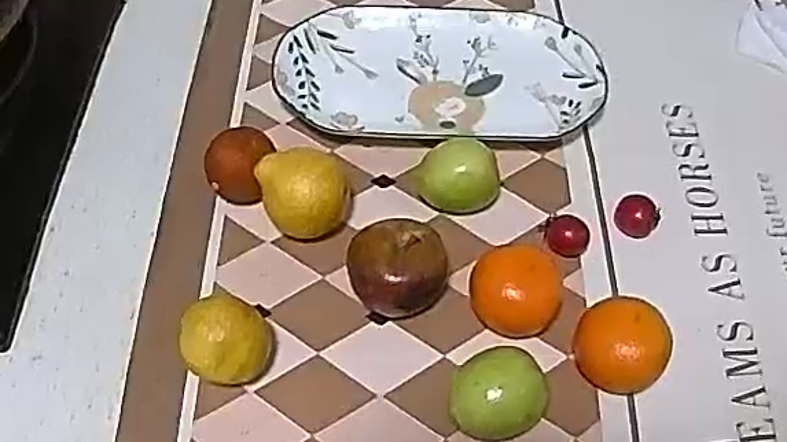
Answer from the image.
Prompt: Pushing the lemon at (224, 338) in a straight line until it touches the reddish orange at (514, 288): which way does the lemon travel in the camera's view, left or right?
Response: right

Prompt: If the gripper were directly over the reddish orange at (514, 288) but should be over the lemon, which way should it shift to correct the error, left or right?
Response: left

